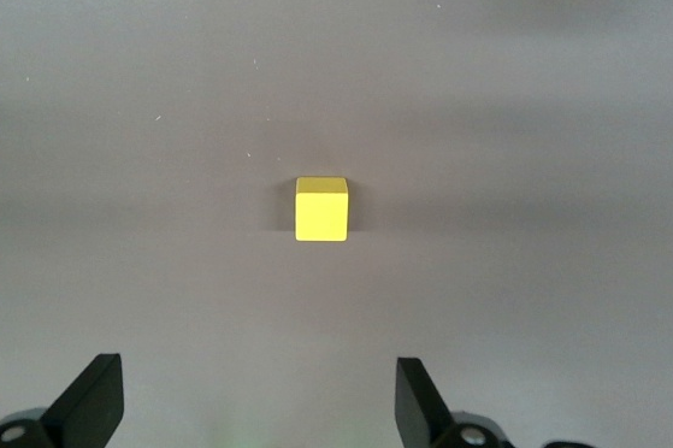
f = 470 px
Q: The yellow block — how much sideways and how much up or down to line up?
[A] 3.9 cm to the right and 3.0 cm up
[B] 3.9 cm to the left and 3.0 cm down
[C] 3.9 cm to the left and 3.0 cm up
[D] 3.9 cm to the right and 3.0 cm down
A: [A] 3.9 cm to the right and 3.0 cm up
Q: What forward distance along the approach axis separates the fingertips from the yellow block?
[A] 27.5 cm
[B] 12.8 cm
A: [A] 27.5 cm
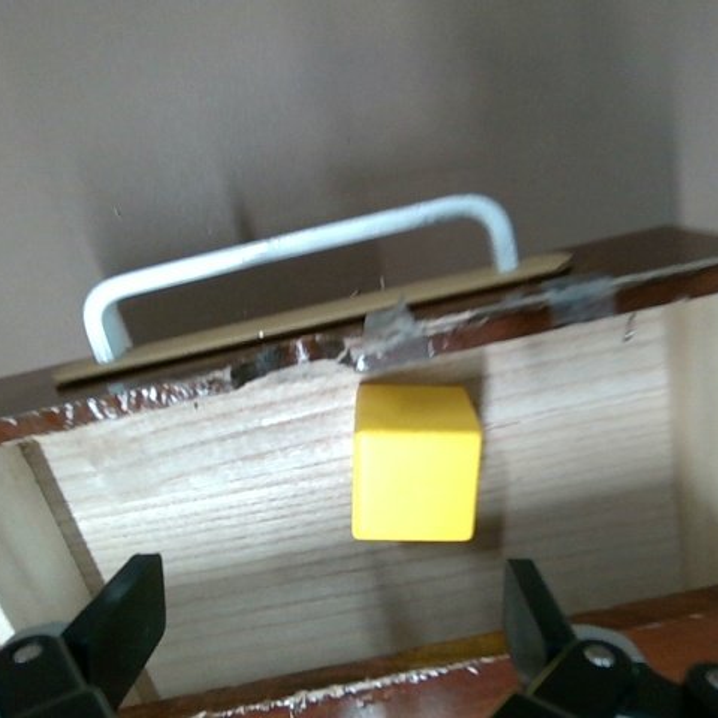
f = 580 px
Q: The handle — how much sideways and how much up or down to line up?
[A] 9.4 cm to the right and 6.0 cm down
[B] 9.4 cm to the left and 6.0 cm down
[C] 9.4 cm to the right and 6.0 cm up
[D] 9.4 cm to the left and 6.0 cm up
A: [D] 9.4 cm to the left and 6.0 cm up
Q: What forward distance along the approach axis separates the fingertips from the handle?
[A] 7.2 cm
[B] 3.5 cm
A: [A] 7.2 cm
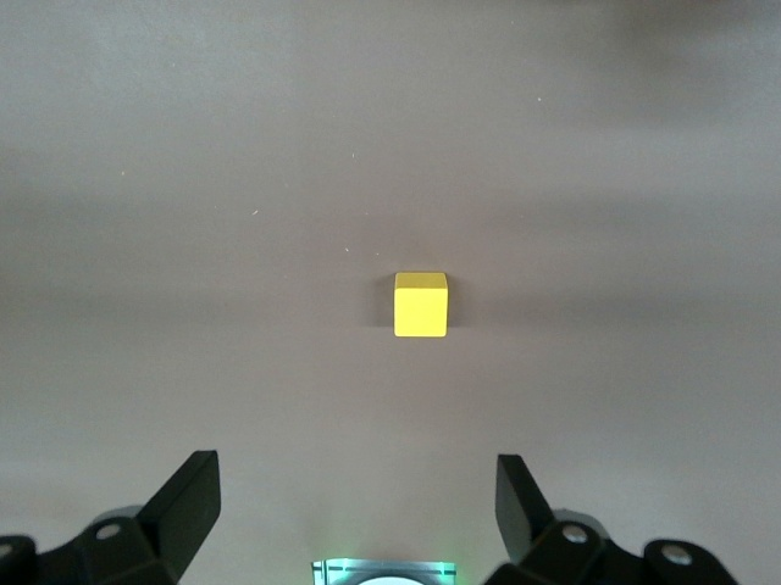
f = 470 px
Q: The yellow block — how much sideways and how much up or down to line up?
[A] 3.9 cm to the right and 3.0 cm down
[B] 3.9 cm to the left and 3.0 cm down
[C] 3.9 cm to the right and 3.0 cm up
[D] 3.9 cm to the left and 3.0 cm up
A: [C] 3.9 cm to the right and 3.0 cm up
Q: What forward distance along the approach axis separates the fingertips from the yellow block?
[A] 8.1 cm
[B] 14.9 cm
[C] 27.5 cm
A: [C] 27.5 cm
